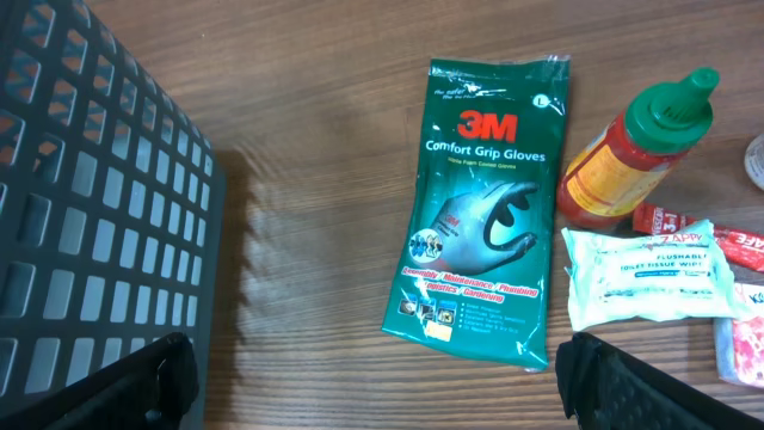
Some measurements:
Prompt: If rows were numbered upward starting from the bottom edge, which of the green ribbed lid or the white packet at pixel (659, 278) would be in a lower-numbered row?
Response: The white packet

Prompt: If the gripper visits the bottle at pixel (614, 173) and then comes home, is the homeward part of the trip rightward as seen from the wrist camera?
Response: No

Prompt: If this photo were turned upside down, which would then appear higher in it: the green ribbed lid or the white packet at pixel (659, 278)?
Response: The white packet

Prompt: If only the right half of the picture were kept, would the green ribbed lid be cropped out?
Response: No

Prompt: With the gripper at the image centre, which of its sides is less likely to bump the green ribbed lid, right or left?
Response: Left

